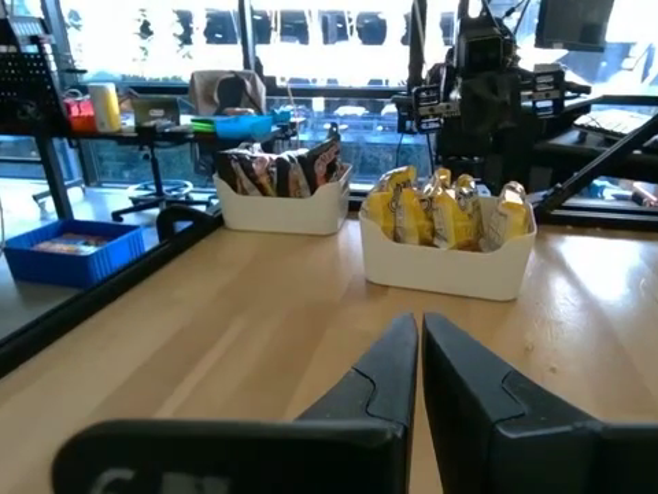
Prompt: Which one's further back, the spot at pixel (x=277, y=58) or the spot at pixel (x=99, y=136)?
(a) the spot at pixel (x=277, y=58) (b) the spot at pixel (x=99, y=136)
Response: a

Prompt: For my depth test, please say which of the spot at pixel (x=629, y=159) and the spot at pixel (x=180, y=22) is the farther object.
(a) the spot at pixel (x=180, y=22) (b) the spot at pixel (x=629, y=159)
Response: a

Prompt: i need the depth for the spot at pixel (x=23, y=41)
(a) 0.55 meters (b) 3.91 meters (c) 1.06 meters (d) 2.04 meters
Response: d

